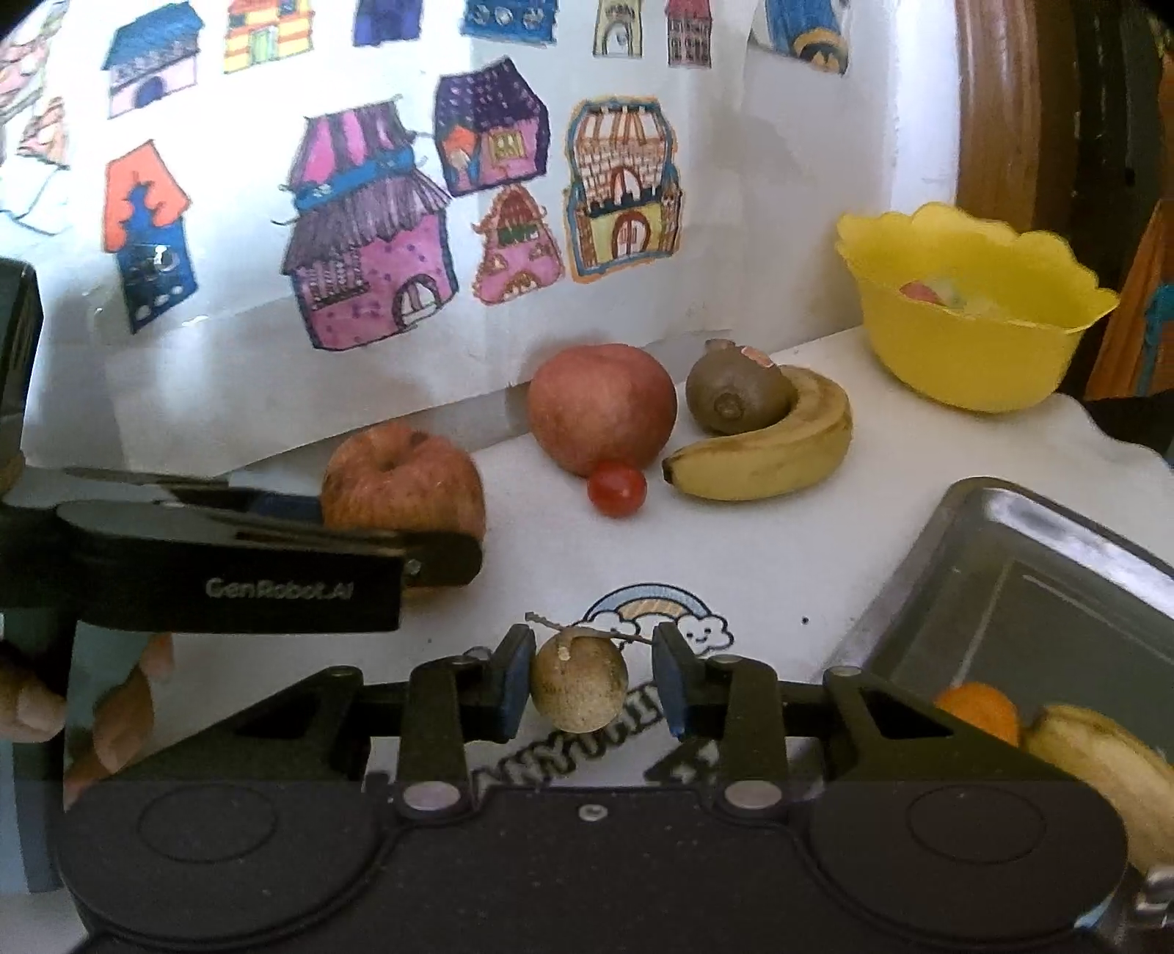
Question: In which direction, leftward or rightward from the camera, would a sideways sweep of the small fruit at pixel 976,704 bring it into contact with the small red tomato at pixel 617,488?
A: leftward
B: rightward
Answer: A

Question: If you widened the canvas to add room next to the long banana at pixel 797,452 on the side away from the small fruit at pixel 976,704, which edge would you extend, left or right?
A: left
B: right
Answer: A

Question: With y measured upward from the image's bottom edge, is the y of the long banana less than the y of the small fruit at pixel 976,704?
A: yes
B: no
Answer: B

Question: Tracing a straight line with your finger from the long banana toward the small red tomato at pixel 617,488, do you move left or right?
A: right
B: left
Answer: B

